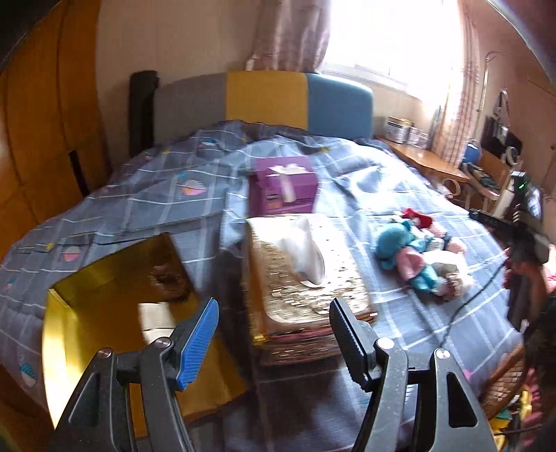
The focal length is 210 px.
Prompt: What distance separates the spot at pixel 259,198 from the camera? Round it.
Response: 31 centimetres

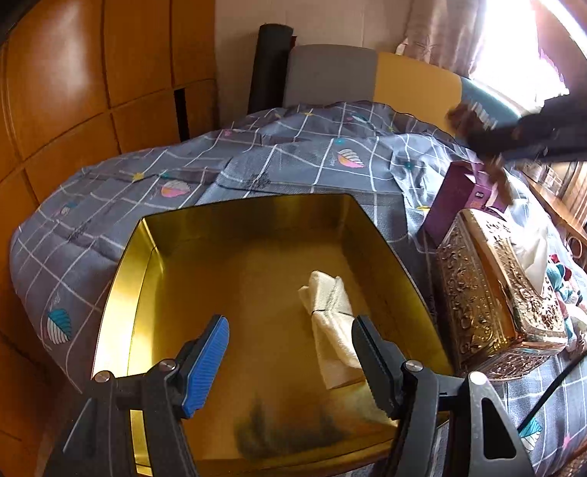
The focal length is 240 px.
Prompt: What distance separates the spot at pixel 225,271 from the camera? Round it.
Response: 26 centimetres

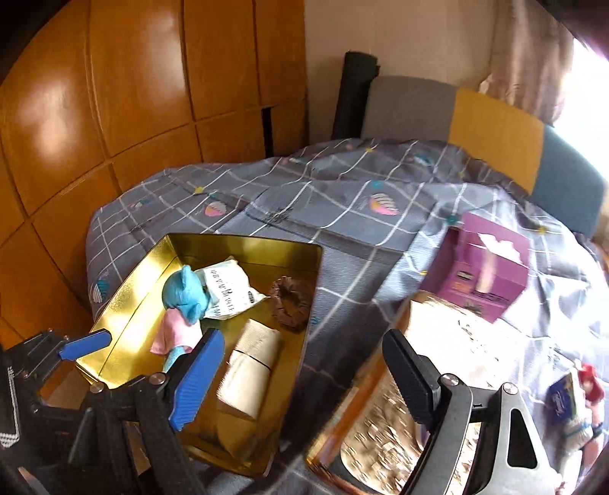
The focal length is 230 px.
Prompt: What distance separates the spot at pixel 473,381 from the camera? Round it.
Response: 11 centimetres

